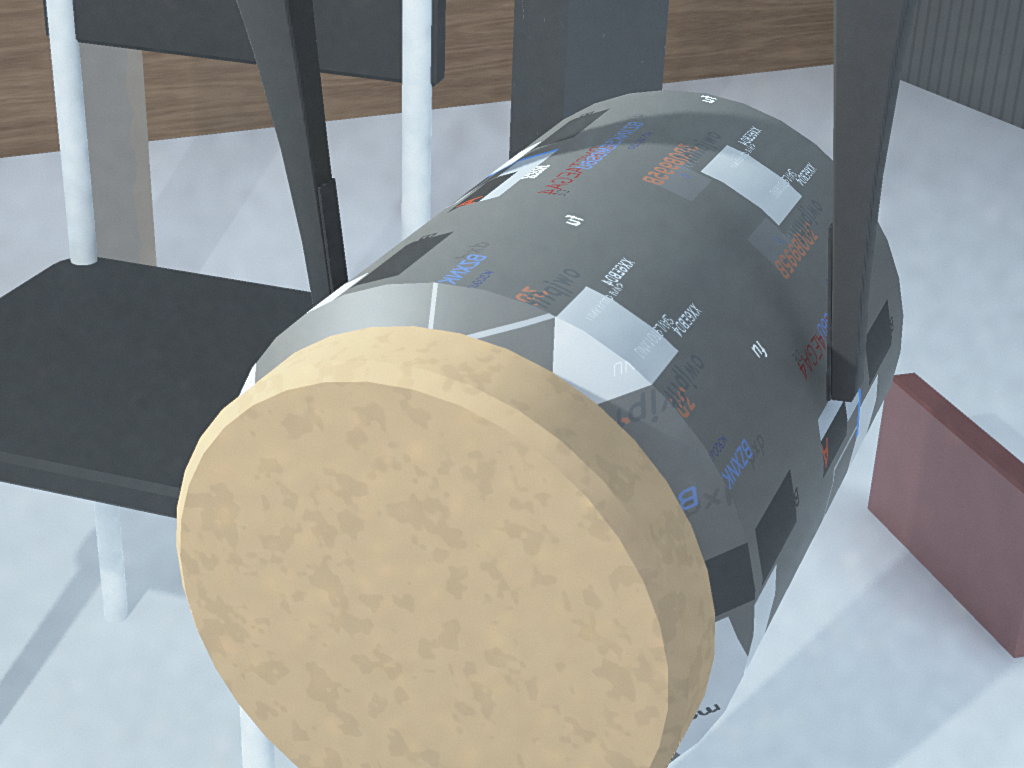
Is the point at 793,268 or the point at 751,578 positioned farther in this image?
the point at 793,268

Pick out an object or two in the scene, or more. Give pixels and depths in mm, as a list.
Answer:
- jar (540,456): 194 mm

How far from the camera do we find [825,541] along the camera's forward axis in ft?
6.996

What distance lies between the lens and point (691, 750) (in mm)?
1736

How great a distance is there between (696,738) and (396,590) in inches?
1.96

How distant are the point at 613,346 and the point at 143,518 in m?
1.990

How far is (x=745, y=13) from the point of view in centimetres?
413.9

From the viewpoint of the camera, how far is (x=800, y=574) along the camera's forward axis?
2.058 metres

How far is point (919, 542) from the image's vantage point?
82.00 inches

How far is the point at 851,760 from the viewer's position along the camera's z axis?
173.0cm

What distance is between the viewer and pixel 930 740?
1.766m

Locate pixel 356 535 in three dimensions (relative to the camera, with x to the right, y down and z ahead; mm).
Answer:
(-21, 20, 212)

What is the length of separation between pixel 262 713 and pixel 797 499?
3.31 inches

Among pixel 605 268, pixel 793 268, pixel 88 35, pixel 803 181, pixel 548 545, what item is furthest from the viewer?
pixel 88 35

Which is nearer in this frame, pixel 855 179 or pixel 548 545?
pixel 548 545

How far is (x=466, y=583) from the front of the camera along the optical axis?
207mm

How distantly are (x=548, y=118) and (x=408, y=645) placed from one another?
86.1 cm

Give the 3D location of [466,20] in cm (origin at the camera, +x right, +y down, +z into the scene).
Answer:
(-10.7, -85.9, 378.1)
